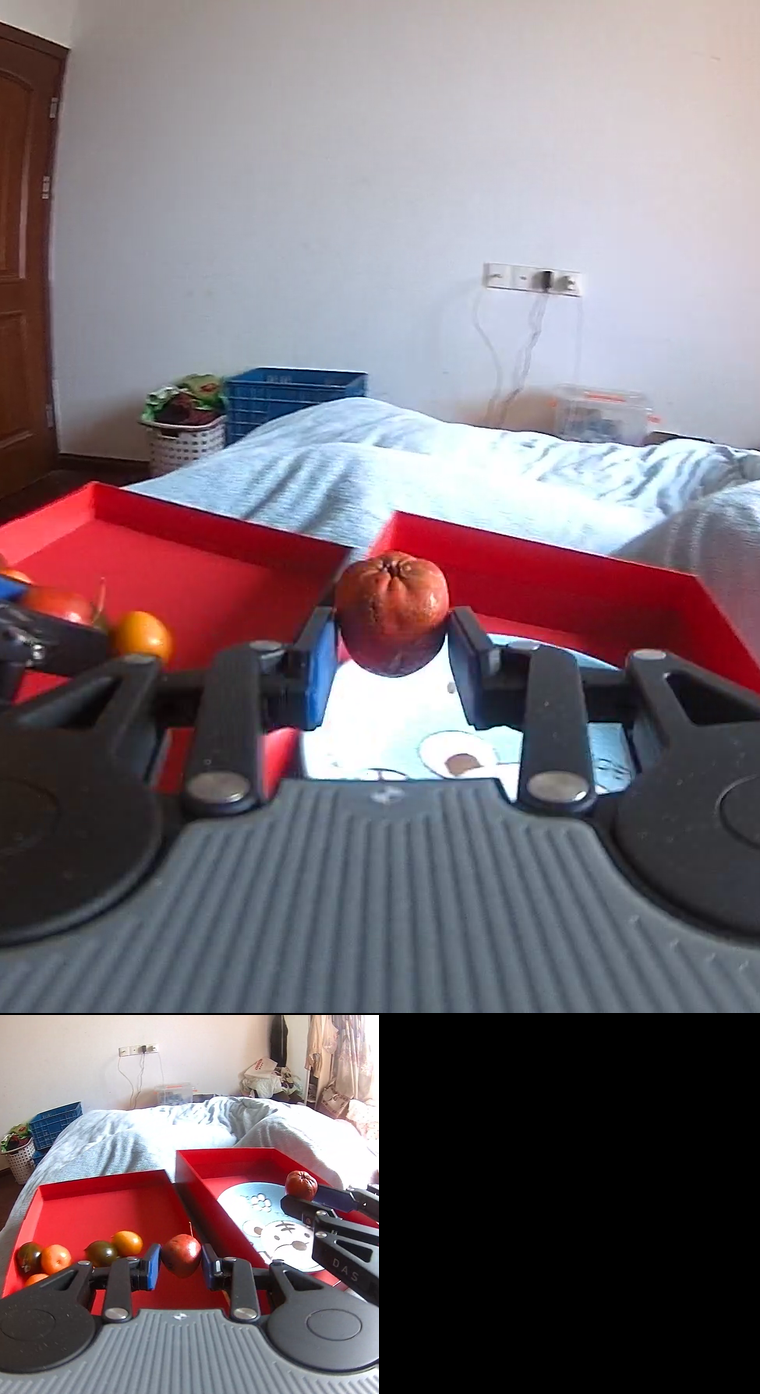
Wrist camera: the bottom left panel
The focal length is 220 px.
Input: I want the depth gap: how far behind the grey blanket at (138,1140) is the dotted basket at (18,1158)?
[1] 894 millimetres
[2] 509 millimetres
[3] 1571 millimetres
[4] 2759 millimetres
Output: [1]
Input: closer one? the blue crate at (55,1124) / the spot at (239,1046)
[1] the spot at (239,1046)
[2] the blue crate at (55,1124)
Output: [2]
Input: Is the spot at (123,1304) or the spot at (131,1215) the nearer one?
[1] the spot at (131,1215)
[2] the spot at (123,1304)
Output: [2]
